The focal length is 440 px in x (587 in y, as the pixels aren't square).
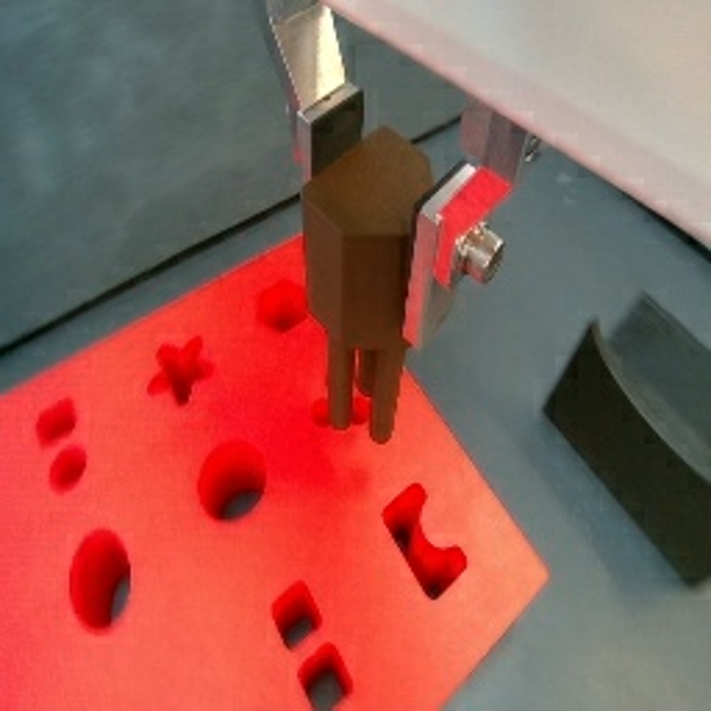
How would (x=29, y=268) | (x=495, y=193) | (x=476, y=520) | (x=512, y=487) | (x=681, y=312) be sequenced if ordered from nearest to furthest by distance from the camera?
(x=495, y=193)
(x=476, y=520)
(x=512, y=487)
(x=29, y=268)
(x=681, y=312)

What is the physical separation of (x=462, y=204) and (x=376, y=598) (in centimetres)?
15.2

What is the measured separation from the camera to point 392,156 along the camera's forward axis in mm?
139

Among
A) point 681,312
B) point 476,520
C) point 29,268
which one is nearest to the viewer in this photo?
point 476,520

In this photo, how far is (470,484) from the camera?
234 millimetres

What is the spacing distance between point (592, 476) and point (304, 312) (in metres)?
0.215

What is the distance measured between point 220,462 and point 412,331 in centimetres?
15.7

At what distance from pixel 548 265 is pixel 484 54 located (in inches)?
14.05

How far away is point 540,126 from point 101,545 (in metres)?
0.239

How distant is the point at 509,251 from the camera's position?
15.54 inches

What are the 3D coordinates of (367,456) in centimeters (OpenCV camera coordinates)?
(1.1, 4.0, 23.9)

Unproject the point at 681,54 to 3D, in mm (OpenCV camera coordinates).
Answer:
(44, -30, 56)

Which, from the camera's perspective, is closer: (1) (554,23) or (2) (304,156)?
(1) (554,23)

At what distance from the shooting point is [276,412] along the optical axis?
24.9 centimetres

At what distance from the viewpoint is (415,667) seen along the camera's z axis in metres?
0.192

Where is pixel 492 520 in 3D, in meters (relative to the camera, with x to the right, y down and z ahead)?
(0.076, 0.063, 0.225)

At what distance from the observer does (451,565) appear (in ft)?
0.747

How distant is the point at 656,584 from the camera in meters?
0.263

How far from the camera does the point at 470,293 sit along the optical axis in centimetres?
36.9

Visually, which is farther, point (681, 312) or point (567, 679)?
point (681, 312)

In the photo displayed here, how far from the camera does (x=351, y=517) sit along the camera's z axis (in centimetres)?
22.3

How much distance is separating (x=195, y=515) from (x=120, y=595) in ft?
0.230

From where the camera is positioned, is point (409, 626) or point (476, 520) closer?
point (409, 626)
